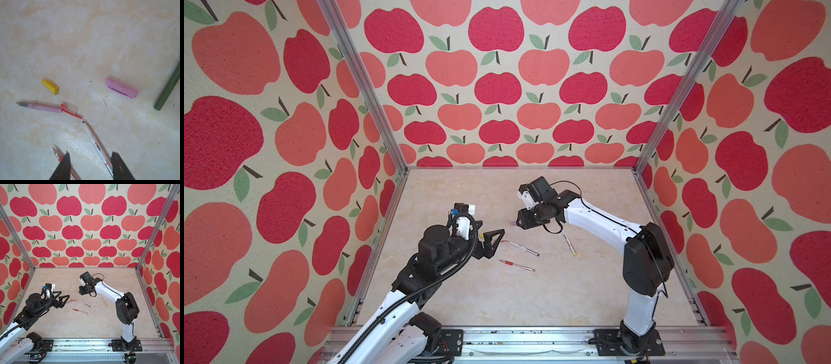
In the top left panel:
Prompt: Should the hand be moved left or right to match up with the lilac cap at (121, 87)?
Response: right

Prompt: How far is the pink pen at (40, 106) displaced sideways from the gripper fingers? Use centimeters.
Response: 10.6 to the left

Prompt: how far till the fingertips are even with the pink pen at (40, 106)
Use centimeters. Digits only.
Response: 14.3

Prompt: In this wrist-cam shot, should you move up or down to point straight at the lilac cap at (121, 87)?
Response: up

